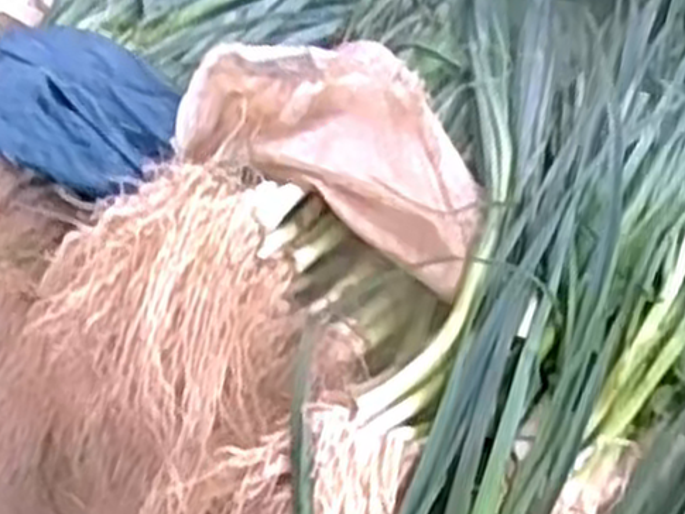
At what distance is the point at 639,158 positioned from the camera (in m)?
0.80

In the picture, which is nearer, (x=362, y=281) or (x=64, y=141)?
(x=362, y=281)

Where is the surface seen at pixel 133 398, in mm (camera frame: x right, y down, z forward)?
(-111, 75, 593)

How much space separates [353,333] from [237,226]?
3.90 inches

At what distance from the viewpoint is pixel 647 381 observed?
25.61 inches

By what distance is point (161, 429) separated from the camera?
1.935ft

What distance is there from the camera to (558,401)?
2.092 ft

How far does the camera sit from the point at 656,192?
76.9cm

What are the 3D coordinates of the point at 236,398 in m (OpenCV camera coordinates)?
(-0.058, 0.078, 0.612)

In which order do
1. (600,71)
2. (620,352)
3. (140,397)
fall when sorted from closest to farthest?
1. (140,397)
2. (620,352)
3. (600,71)

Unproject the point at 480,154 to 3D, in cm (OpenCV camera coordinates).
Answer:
(9.7, -7.1, 78.5)

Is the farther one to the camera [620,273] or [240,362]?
[620,273]

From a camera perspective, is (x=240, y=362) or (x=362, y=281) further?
(x=362, y=281)

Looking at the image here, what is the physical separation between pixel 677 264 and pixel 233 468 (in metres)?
0.33

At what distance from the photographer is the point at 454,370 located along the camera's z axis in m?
0.64

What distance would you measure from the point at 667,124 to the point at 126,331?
17.86 inches

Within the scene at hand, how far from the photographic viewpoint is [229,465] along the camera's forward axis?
0.57m

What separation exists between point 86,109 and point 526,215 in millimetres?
314

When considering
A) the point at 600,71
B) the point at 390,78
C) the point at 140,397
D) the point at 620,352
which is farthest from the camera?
the point at 600,71

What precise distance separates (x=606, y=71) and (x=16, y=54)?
1.498ft

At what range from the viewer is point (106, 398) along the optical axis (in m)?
0.60

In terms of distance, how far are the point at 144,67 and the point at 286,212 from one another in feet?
0.84

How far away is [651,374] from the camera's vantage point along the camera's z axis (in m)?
0.65
